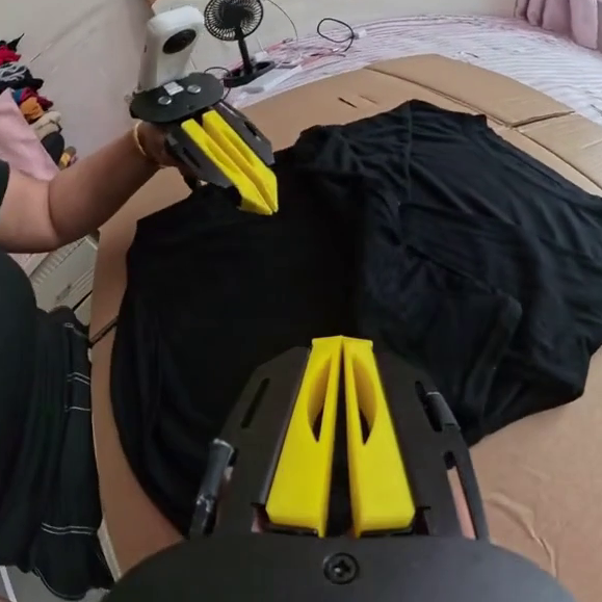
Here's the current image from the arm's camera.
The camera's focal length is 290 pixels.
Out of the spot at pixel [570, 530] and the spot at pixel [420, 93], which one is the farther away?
The spot at pixel [420, 93]
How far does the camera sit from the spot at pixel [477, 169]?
35.6 cm
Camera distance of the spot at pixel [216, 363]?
29.9 cm
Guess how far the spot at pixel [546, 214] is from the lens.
28.5 cm
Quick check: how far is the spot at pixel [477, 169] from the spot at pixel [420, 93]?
36.4 cm
